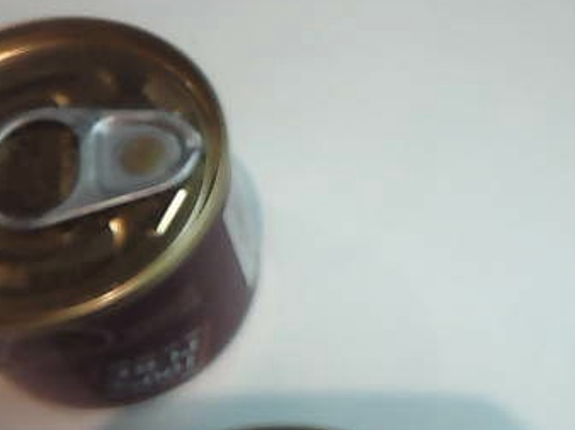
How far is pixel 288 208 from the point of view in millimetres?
155

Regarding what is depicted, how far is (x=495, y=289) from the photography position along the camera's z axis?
0.140 meters

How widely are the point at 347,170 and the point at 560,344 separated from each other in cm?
5.4

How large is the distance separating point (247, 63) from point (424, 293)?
0.068 m

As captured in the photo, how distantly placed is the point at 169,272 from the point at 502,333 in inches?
2.46

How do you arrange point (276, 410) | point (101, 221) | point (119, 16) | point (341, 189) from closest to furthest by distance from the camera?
point (101, 221) < point (276, 410) < point (341, 189) < point (119, 16)

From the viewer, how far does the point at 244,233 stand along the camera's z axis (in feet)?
0.471

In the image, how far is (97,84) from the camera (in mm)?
126

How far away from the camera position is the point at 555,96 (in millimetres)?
163

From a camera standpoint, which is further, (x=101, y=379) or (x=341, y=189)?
(x=341, y=189)

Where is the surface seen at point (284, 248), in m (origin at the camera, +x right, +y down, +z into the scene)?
(-0.001, 0.007, 0.150)

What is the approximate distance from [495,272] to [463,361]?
19mm

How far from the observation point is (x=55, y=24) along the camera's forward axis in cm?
13.1

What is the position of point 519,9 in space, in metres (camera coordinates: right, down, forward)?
(0.053, -0.047, 0.177)

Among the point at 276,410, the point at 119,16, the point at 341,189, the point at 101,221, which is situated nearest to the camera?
the point at 101,221

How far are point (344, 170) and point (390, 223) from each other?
1.6 cm

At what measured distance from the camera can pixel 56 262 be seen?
0.362 feet

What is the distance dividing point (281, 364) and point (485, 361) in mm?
36

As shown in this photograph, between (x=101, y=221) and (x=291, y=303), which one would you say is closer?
(x=101, y=221)

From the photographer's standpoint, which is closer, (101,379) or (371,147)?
(101,379)

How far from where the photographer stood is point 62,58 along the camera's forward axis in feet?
0.422

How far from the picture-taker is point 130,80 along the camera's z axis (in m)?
0.125

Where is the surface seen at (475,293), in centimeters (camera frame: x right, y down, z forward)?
(3.5, 1.4, 14.0)
